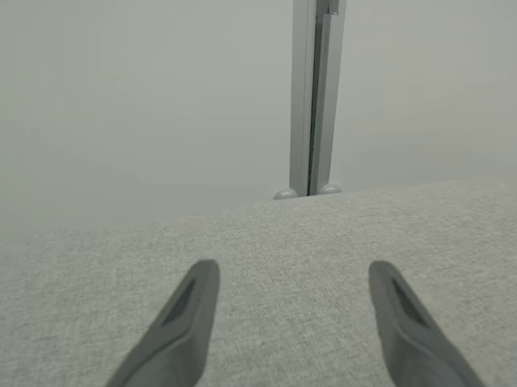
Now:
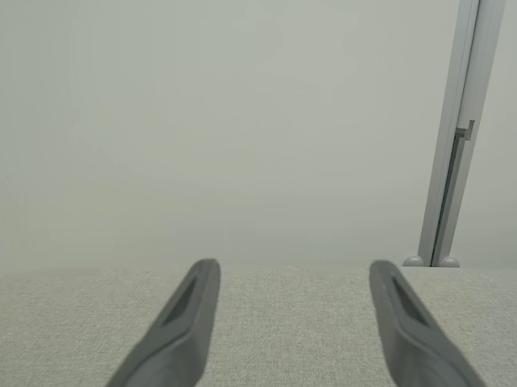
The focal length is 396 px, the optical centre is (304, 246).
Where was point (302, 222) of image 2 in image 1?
[111, 159]
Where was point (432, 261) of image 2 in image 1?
[310, 188]
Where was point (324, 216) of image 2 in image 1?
[145, 145]
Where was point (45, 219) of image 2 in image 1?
out of view
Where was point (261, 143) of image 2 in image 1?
[3, 29]
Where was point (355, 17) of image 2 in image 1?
out of view
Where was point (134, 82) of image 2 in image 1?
out of view
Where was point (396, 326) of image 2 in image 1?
on the gripper
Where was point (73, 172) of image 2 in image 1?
out of view
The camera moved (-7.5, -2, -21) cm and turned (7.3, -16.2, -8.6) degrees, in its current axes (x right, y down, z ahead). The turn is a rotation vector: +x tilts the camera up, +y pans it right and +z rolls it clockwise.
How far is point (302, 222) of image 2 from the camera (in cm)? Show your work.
Match in image 1: (111, 159)
Lens distortion: small
With the camera's turn undone = (111, 159) rotated by (-7.3, 16.2, 8.6) degrees = (248, 199)
Disparity in x = 248 - 302 = -54 px
Pixels from centre = 248 - 304 = -56 px
Depth = (focal length · move right - pixels from centre · move ahead) / disparity = (396 · (-7.5) - (-56) · (-21)) / (-54) = (-2970 - 1176) / (-54) = -4146 / (-54) = 76.8 cm
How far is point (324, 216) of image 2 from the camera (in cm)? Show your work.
Match in image 1: (145, 145)
Lens distortion: small
With the camera's turn undone = (145, 145) rotated by (-7.3, 16.2, 8.6) degrees = (278, 189)
Disparity in x = 278 - 324 = -46 px
Pixels from centre = 278 - 304 = -26 px
Depth = (focal length · move right - pixels from centre · move ahead) / disparity = (396 · (-7.5) - (-26) · (-21)) / (-46) = (-2970 - 546) / (-46) = -3516 / (-46) = 76.4 cm
